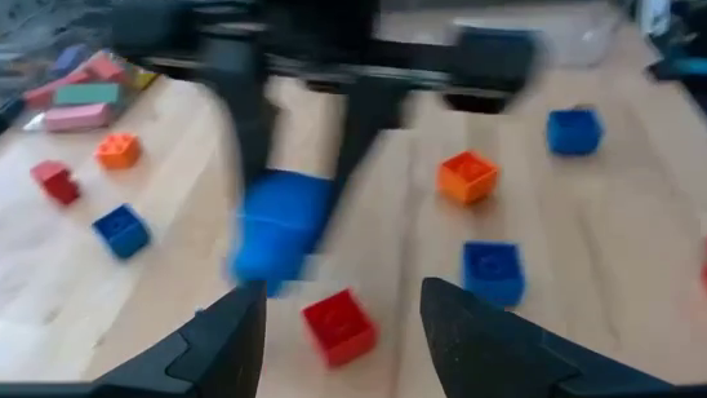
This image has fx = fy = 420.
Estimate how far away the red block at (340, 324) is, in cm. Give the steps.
True size ≈ 3.8 cm
Edge pixels: (328, 297), (356, 358)
Size in pixels = √((356 − 328)² + (358 − 297)²) = 67 px
Distance = focal length × true size / size in pixels = 420 × 3.8 / 67 = 23.8 cm
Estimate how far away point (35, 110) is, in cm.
50.5
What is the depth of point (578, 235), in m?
0.277
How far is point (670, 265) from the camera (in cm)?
25.2
